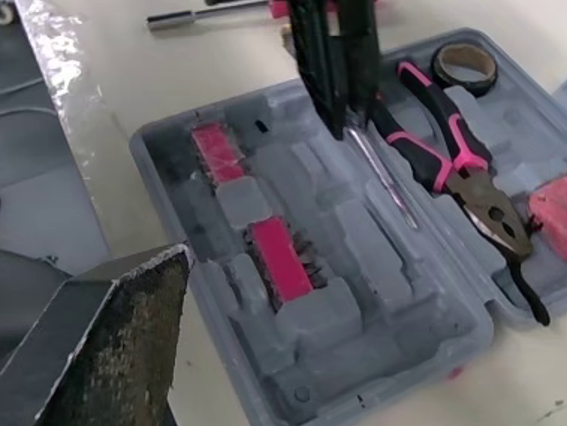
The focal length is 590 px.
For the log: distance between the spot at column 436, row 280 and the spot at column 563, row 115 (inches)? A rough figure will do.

approx. 6 in

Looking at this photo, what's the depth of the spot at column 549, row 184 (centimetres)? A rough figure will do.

approx. 31 cm

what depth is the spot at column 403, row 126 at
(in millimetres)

approx. 343 mm

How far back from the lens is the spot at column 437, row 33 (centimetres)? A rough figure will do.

approx. 41 cm

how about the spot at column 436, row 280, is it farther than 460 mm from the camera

no

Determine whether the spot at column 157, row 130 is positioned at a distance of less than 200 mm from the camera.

no

